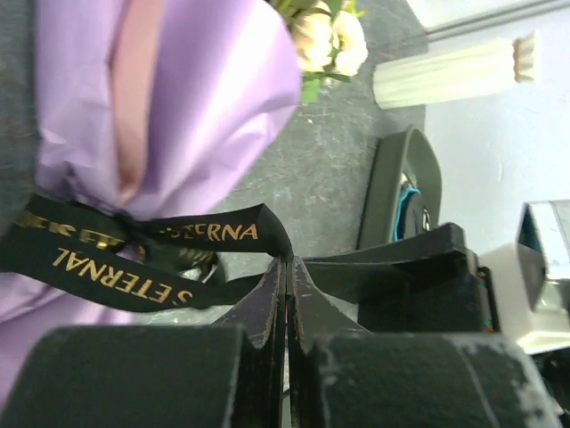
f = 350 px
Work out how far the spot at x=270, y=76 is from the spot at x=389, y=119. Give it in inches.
20
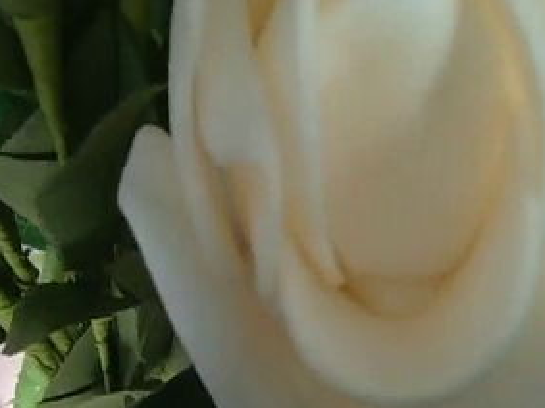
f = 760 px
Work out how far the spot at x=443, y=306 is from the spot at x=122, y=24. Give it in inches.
2
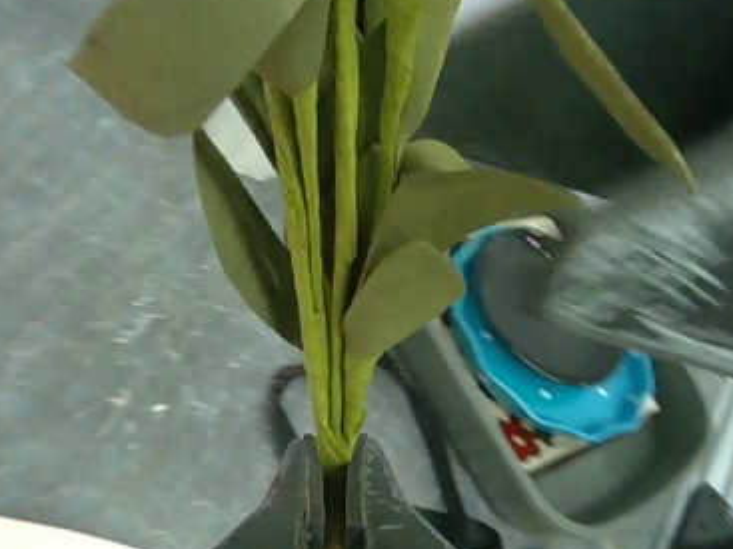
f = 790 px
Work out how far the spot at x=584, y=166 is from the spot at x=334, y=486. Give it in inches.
4
